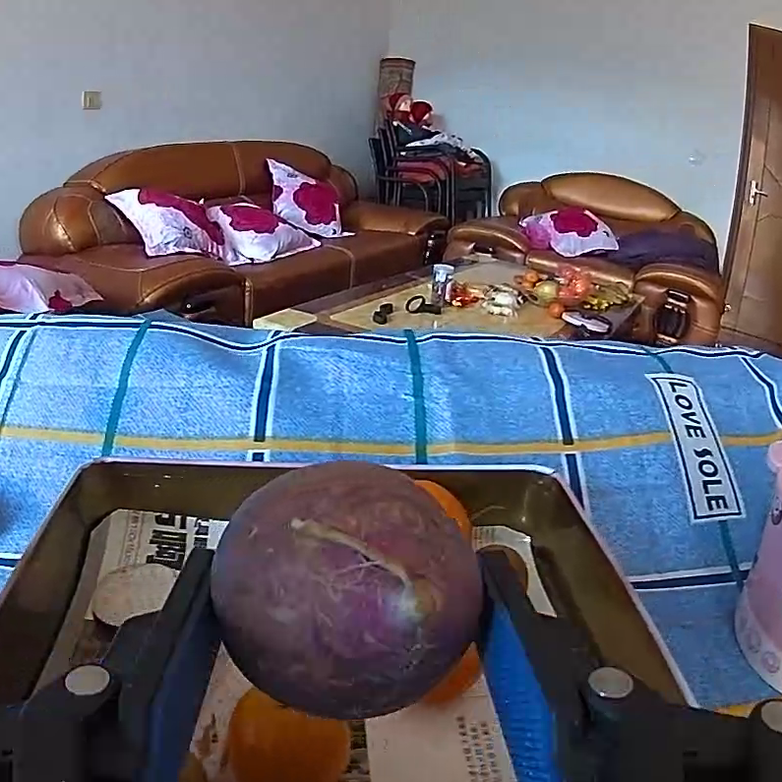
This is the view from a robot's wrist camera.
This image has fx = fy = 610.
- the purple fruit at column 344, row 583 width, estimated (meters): 0.044
